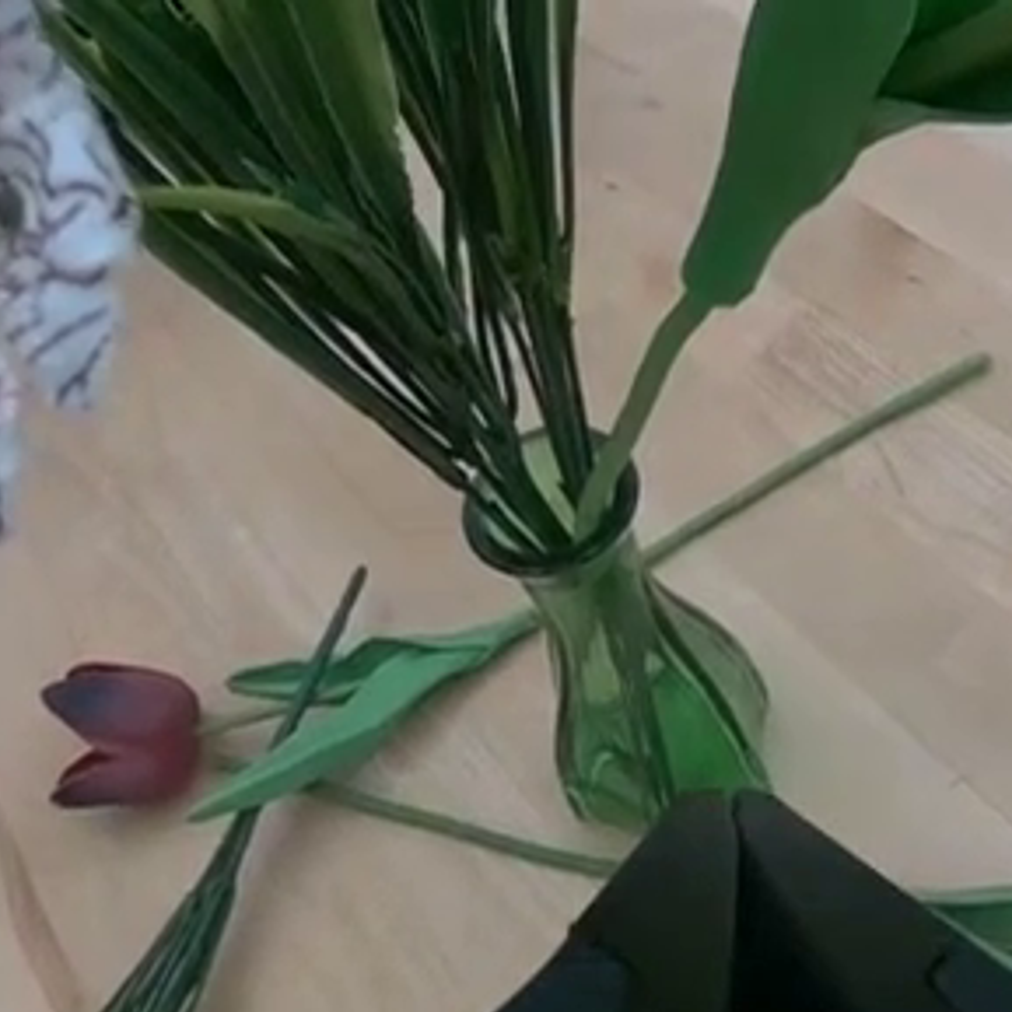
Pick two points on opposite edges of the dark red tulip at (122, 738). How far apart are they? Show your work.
Physical size ≈ 4.3 cm
Opposite edges: (119, 668), (126, 805)
Size in the image = √((126 - 119)² + (805 - 668)²) = 137 px
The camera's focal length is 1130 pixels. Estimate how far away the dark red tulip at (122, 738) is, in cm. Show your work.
Distance from the camera = focal length · physical size / size in the image = 1130 · 4.3 / 137 = 35.5 cm
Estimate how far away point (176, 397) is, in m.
0.460
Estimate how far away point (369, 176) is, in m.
0.152
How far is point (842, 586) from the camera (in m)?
0.346
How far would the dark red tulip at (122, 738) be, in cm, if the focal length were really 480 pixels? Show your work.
Distance from the camera = focal length · physical size / size in the image = 480 · 4.3 / 137 = 15.1 cm
